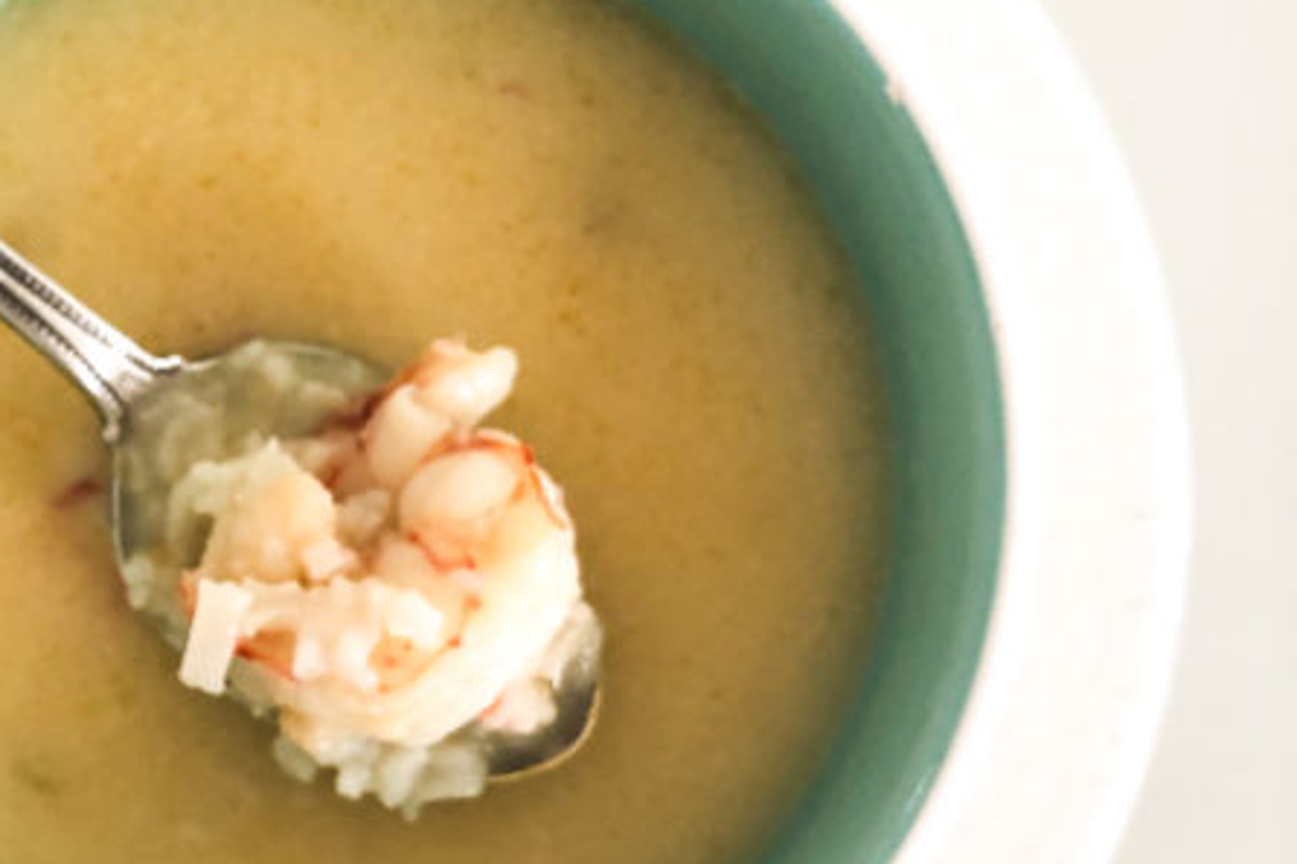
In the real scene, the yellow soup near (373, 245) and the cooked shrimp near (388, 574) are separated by 4.5 cm, point to point.
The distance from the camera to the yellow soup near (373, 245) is 33.2 cm.
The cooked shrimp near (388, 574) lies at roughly 30.0 cm from the camera.
